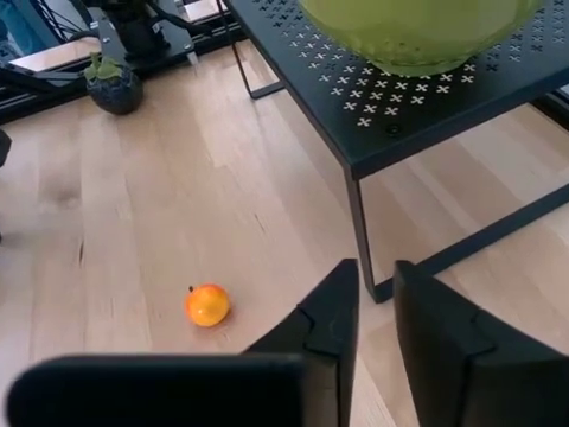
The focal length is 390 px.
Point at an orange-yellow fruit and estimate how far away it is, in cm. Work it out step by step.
Location: (209, 304)
Opposite edges: (186, 305), (229, 305)
Span in pixels = 229 - 186 = 43 px
Real span ≈ 3.1 cm
Distance from the camera = focal length · real span / span in pixels = 390 · 3.1 / 43 = 28.1 cm
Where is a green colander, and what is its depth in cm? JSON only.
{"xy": [417, 36], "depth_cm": 15.8}
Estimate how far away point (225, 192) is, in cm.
39.0
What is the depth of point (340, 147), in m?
0.19
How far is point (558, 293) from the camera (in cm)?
28.7
